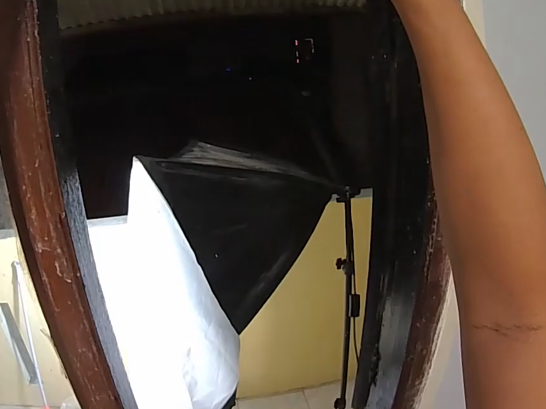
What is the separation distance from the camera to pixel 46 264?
0.343 meters

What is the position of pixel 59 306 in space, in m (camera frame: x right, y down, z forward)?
(-0.225, 0.110, 0.361)

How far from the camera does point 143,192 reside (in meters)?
0.654

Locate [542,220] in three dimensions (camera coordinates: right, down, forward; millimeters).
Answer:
(180, 10, 214)

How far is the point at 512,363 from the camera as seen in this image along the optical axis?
0.654 feet

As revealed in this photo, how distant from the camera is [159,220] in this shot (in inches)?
25.83

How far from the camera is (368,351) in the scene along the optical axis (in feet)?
2.019

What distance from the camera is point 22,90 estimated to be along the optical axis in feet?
0.943

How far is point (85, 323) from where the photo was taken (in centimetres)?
37.4

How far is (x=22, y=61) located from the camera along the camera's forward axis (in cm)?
27.8

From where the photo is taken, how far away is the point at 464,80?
0.755 feet

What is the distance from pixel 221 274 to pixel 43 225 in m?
0.458

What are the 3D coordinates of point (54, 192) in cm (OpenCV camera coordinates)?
(-20.5, -1.2, 32.8)
